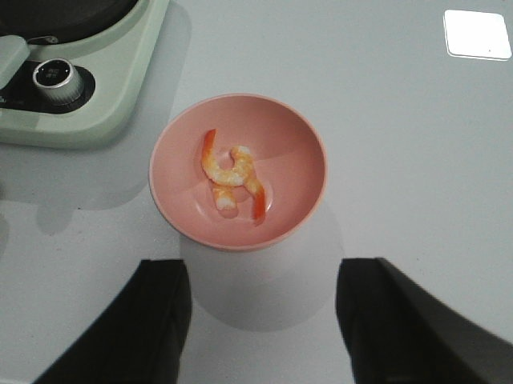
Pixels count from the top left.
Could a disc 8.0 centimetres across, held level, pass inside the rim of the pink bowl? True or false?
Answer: True.
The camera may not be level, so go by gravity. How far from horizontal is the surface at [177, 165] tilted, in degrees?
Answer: 63°.
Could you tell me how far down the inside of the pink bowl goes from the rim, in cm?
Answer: 5.2 centimetres.
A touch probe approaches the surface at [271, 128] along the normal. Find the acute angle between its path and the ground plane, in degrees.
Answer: 27°.
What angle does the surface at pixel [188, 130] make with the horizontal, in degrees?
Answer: 68°.
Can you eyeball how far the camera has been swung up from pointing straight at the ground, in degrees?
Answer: 26°.
